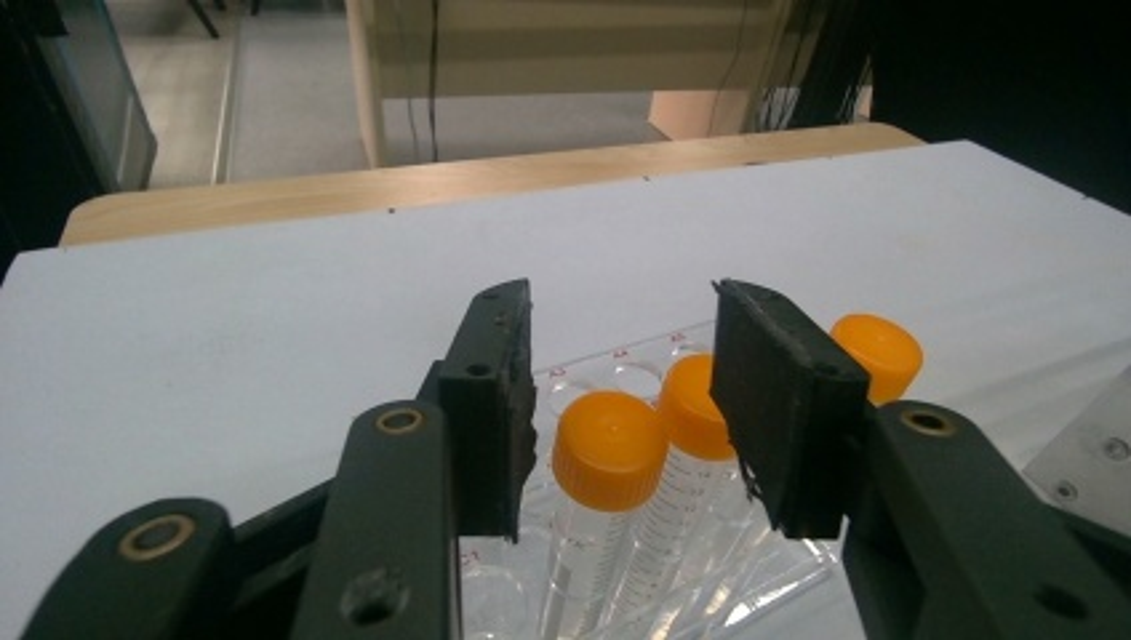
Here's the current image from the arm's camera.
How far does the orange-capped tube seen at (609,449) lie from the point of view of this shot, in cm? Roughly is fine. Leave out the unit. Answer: 10
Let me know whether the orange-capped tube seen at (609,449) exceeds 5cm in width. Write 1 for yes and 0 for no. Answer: 0
